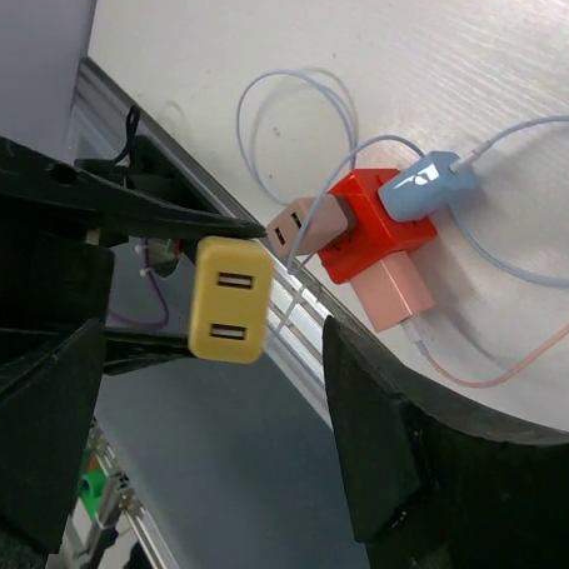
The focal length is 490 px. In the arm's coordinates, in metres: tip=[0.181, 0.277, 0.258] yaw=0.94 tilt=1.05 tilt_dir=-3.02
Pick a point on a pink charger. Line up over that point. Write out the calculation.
Pink charger: pixel (394, 300)
Going straight down, the gripper lands at: (528, 248)
Gap right in the image ≈ -0.058 m
Gap up in the image ≈ -0.036 m
Image right, in the arm's axes = (cos(yaw), sin(yaw)) = (cos(0.94), sin(0.94)) = (0.590, 0.808)
Image up, in the arm's axes = (-sin(yaw), cos(yaw)) = (-0.808, 0.590)
Move = gap right * image right + gap up * image up = -0.058 * (0.590, 0.808) + (-0.036) * (-0.808, 0.590) = (-0.005, -0.068) m
New position = tip + move = (0.181, 0.277) + (-0.005, -0.068) = (0.176, 0.209) m
Distance to move = sqrt((-0.005)^2 + (-0.068)^2) = 0.068 m
Lined up before moving (within 0.02 m)? 0.068 >= 0.02, so no
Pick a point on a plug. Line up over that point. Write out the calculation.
Plug: pixel (229, 300)
Going straight down, the gripper lands at: (528, 248)
Gap right in the image ≈ -0.016 m
Gap up in the image ≈ 0.002 m
Image right, in the arm's axes = (cos(yaw), sin(yaw)) = (cos(0.94), sin(0.94)) = (0.590, 0.808)
Image up, in the arm's axes = (-sin(yaw), cos(yaw)) = (-0.808, 0.590)
Move = gap right * image right + gap up * image up = -0.016 * (0.590, 0.808) + 0.002 * (-0.808, 0.590) = (-0.011, -0.012) m
New position = tip + move = (0.181, 0.277) + (-0.011, -0.012) = (0.170, 0.265) m
Distance to move = sqrt((-0.011)^2 + (-0.012)^2) = 0.016 m
Lined up before moving (within 0.02 m)? 0.016 < 0.02, so yes
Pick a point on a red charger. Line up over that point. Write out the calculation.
Red charger: pixel (369, 225)
Going straight down, the gripper lands at: (528, 248)
Gap right in the image ≈ -0.074 m
Gap up in the image ≈ 0.013 m
Image right, in the arm's axes = (cos(yaw), sin(yaw)) = (cos(0.94), sin(0.94)) = (0.590, 0.808)
Image up, in the arm's axes = (-sin(yaw), cos(yaw)) = (-0.808, 0.590)
Move = gap right * image right + gap up * image up = -0.074 * (0.590, 0.808) + 0.013 * (-0.808, 0.590) = (-0.054, -0.052) m
New position = tip + move = (0.181, 0.277) + (-0.054, -0.052) = (0.127, 0.225) m
Distance to move = sqrt((-0.054)^2 + (-0.052)^2) = 0.075 m
Lined up before moving (within 0.02 m)? 0.075 >= 0.02, so no
